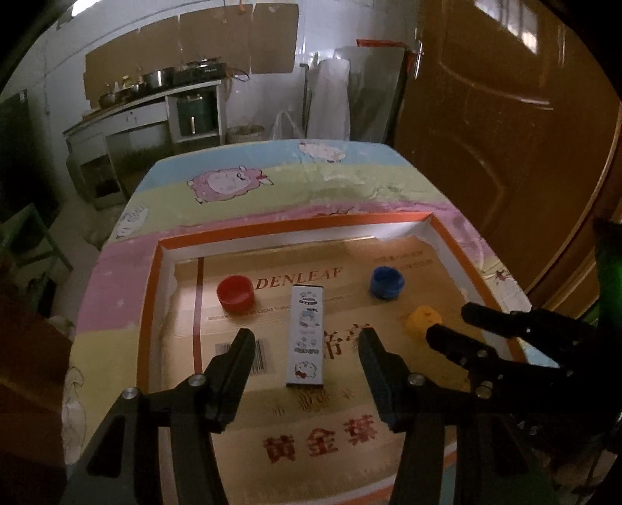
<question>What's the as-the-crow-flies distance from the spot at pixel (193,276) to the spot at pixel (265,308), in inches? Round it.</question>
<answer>3 inches</answer>
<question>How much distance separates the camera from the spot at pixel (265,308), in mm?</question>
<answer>189 millimeters</answer>
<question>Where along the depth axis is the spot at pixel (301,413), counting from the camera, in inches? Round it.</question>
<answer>5 inches</answer>
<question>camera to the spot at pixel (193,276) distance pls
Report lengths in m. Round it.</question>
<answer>0.21 meters</answer>
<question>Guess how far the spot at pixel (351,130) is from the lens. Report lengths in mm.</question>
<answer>1370 millimeters</answer>
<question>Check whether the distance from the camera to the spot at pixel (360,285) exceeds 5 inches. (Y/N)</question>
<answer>Y</answer>
